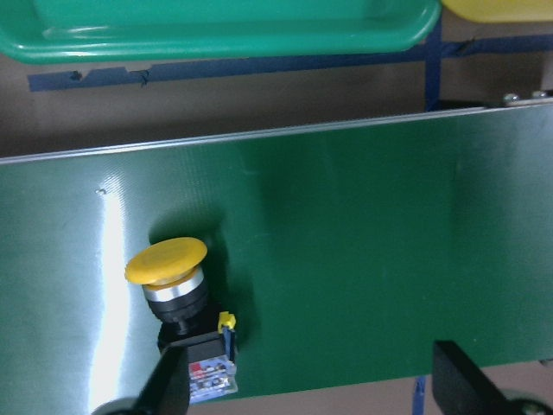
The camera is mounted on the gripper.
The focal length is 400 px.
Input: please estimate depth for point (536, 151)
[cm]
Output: 19.9 cm
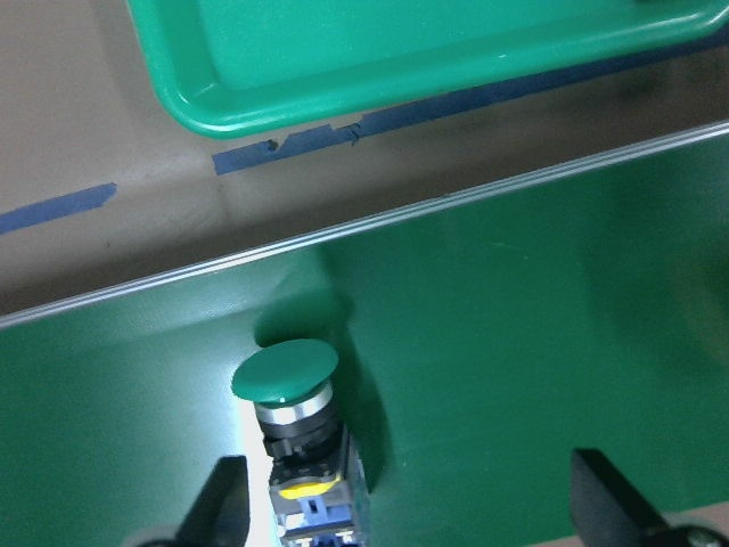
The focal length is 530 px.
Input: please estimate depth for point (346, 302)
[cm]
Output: 19.9 cm
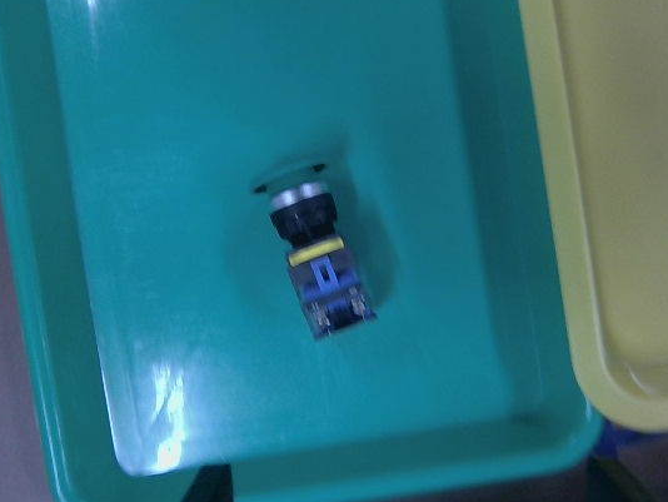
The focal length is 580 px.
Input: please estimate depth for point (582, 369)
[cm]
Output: 24.8 cm
